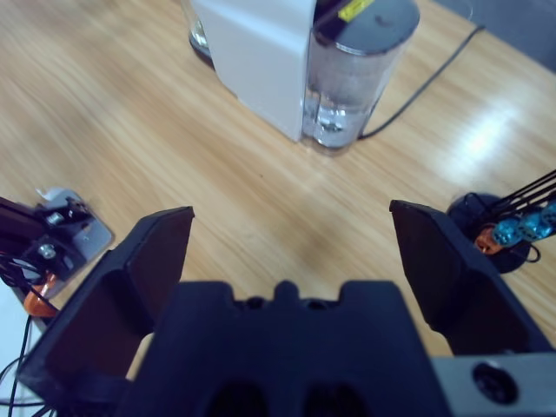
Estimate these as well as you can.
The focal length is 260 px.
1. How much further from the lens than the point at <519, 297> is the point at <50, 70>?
roughly 118 mm
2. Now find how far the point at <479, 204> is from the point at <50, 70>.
roughly 717 mm
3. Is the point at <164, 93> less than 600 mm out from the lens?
yes
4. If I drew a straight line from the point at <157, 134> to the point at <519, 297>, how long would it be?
roughly 544 mm
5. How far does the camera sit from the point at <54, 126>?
roughly 399 mm
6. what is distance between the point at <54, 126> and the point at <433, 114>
roughly 599 mm
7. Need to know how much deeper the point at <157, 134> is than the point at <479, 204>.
roughly 52 mm
